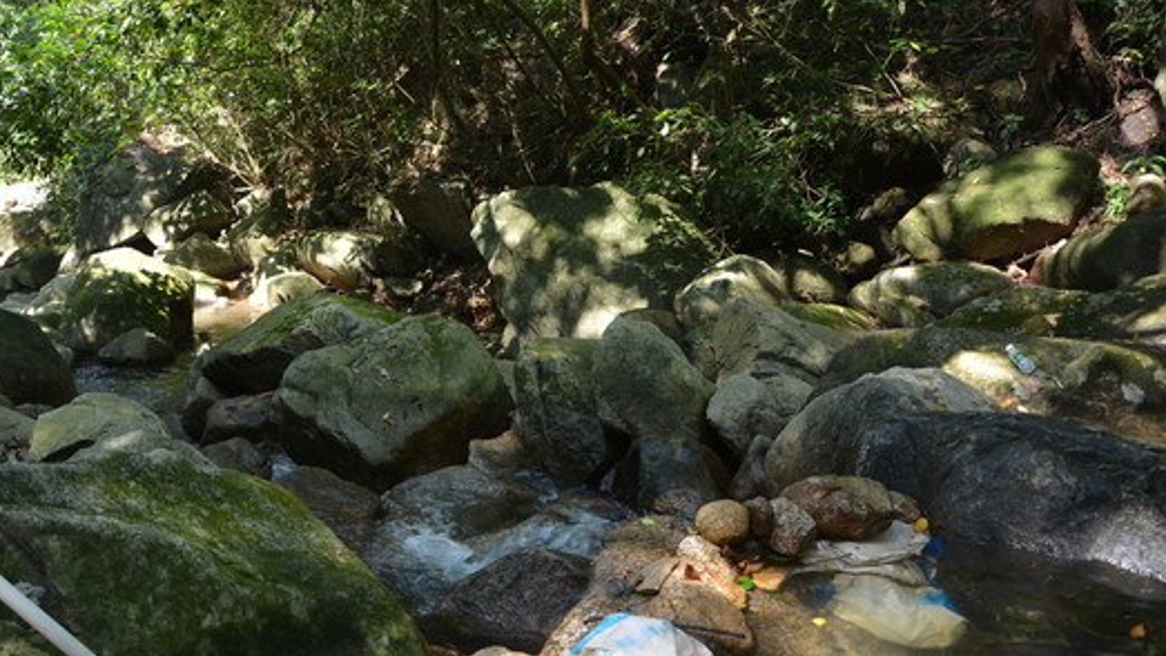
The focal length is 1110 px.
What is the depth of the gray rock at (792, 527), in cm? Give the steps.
Endpoints: (787, 497), (787, 558)
Physical size ≈ 25.3 cm
Size in the image = 558 − 497 = 61 px
Depth = focal length × physical size / size in the image = 1110 × 25.3 / 61 = 460.4 cm
